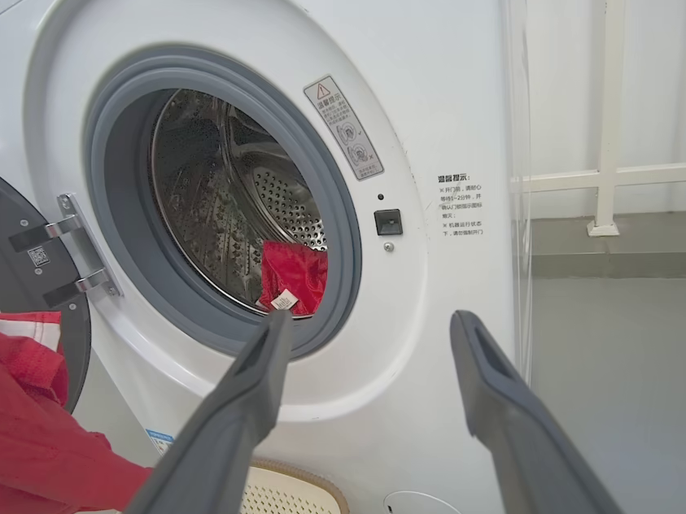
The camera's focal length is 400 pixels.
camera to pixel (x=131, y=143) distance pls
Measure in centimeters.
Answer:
around 44.6 cm
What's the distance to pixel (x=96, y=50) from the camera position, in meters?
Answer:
around 0.360 m
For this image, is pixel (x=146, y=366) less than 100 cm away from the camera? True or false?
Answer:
true
